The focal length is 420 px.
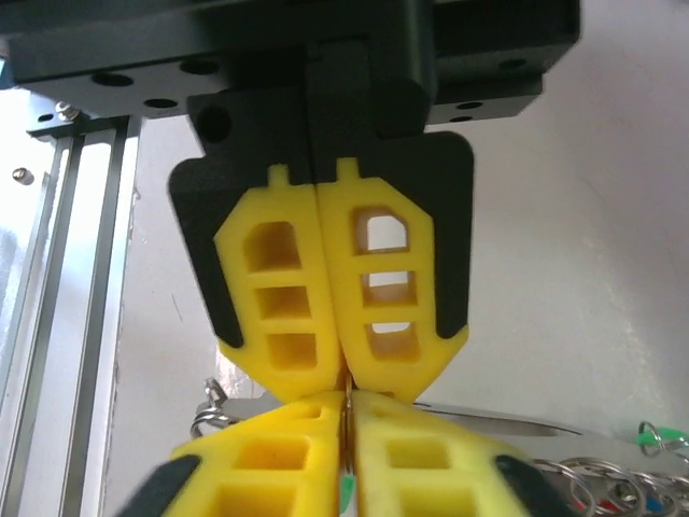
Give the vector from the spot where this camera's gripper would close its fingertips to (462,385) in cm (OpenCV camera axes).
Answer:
(5.1, 2.2, 9.0)

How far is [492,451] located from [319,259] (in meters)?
0.043

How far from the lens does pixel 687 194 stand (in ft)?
0.673

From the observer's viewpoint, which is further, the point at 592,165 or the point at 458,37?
the point at 592,165

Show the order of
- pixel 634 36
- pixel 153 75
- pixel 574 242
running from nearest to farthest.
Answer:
pixel 153 75, pixel 574 242, pixel 634 36

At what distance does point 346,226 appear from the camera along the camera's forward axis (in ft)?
0.249

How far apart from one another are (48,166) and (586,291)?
12.54 inches

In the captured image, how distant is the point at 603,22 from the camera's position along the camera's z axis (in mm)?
256

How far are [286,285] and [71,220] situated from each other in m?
0.227

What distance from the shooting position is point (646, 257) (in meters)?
0.196

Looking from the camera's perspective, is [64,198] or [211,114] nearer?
[211,114]

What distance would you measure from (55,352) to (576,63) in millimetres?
331

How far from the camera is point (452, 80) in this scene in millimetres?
93

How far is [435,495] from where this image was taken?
0.059 metres

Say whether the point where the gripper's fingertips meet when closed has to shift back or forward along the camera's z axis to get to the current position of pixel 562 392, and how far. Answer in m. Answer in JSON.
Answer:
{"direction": "forward", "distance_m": 0.084}

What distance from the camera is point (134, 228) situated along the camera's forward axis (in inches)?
9.48

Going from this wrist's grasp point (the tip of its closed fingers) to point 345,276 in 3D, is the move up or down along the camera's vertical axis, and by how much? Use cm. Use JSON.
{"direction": "up", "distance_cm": 3.0}

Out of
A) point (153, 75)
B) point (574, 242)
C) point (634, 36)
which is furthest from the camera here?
point (634, 36)

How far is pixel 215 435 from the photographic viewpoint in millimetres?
70

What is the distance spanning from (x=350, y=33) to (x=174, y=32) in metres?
0.027

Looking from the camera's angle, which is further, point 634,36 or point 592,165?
point 634,36

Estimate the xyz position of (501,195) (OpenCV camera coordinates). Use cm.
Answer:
(8.2, -3.3, 21.9)

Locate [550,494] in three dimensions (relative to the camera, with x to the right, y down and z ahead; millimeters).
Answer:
(27, 31, 55)

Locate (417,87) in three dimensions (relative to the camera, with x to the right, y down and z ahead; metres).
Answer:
(0.012, -0.026, 0.065)

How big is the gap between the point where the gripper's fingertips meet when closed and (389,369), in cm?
1.5

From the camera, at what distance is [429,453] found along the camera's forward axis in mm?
71

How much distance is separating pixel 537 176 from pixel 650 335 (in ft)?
0.300
